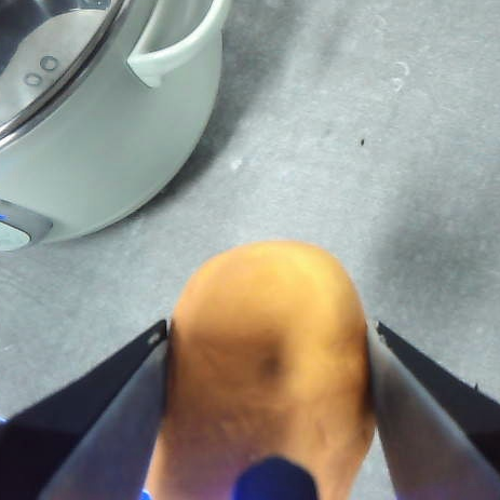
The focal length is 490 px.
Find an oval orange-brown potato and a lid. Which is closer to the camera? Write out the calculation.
Oval orange-brown potato: at (268, 362), depth ≈ 10.8 cm
Lid: at (2, 45), depth ≈ 34.9 cm
Depths: 10.8 < 34.9
Closer: oval orange-brown potato
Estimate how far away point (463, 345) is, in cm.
28.7
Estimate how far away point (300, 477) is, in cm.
8.6
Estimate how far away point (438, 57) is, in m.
0.326
